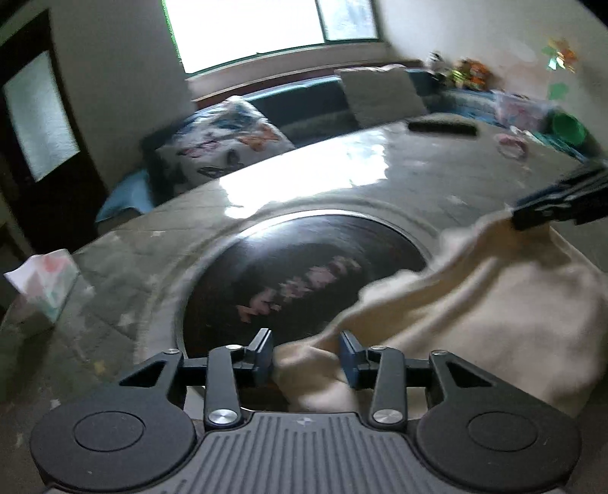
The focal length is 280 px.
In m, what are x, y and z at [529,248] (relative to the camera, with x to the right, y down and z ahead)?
(0.198, -0.017, 0.192)

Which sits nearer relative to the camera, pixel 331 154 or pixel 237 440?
pixel 237 440

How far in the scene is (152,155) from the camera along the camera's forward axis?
141.9cm

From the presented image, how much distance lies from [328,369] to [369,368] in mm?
54

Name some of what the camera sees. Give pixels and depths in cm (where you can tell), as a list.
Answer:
- grey quilted table [380,167]: 40.0 cm
- grey cushion [380,94]: 167.5 cm
- tissue box [46,292]
- cream cloth [475,304]: 16.5 cm
- round dark inset plate [295,266]: 27.0 cm
- black remote [440,127]: 50.7 cm

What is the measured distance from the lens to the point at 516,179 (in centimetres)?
31.4

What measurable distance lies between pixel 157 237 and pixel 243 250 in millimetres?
168

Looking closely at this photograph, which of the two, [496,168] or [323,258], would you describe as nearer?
[323,258]

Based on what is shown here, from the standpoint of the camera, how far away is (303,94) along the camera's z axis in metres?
1.63

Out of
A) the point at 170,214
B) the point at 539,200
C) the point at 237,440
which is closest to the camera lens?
the point at 237,440

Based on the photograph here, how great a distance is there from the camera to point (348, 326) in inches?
6.78

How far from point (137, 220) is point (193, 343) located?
34.8cm

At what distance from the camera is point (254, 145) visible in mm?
1380

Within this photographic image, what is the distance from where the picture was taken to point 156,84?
1.34 m

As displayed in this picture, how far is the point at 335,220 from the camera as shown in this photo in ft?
1.03

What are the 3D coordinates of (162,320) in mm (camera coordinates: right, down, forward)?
(-139, 52, 246)

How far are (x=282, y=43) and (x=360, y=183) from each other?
8.608 feet

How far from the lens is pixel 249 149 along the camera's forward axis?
1.37m
